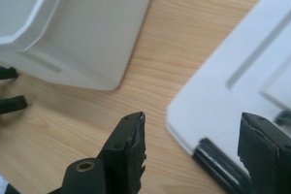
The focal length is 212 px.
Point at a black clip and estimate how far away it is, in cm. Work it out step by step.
Pixel: (221, 170)
Opposite edges: (220, 185), (238, 167)
Apparent span = √((238 − 220)² + (185 − 167)²) = 25 px
Actual span ≈ 2.0 cm
Distance from the camera = focal length × actual span ÷ apparent span = 212 × 2.0 ÷ 25 = 17.0 cm
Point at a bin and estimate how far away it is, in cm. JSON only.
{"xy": [80, 44], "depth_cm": 20.6}
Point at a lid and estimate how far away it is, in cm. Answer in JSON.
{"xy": [261, 63], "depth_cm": 18.5}
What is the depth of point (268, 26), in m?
0.189
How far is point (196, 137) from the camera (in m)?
0.185
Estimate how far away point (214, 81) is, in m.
0.194
